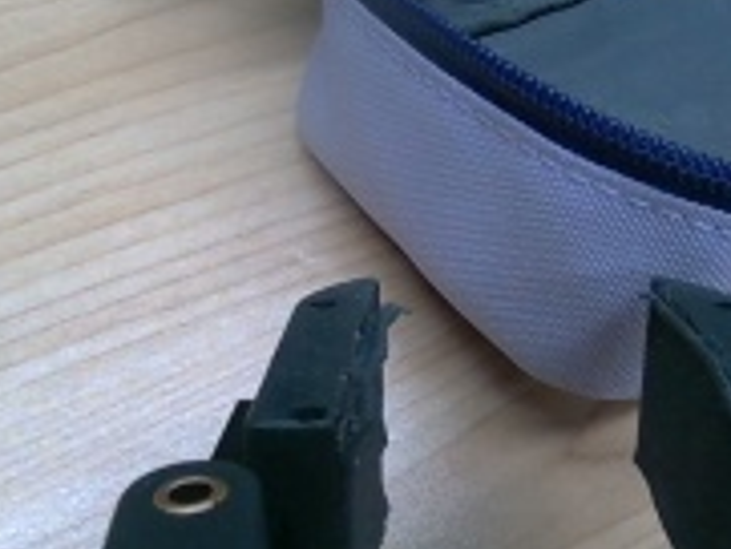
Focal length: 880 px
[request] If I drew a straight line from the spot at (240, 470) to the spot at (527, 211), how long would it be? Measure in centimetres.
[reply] 4.3 centimetres
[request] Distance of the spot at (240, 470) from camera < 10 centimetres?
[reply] yes
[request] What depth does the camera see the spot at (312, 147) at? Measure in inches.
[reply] 6.3 inches
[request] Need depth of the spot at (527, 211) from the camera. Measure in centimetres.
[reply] 9.5 centimetres
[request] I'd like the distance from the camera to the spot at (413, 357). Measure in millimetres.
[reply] 142 millimetres
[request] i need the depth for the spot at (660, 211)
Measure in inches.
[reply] 3.4 inches
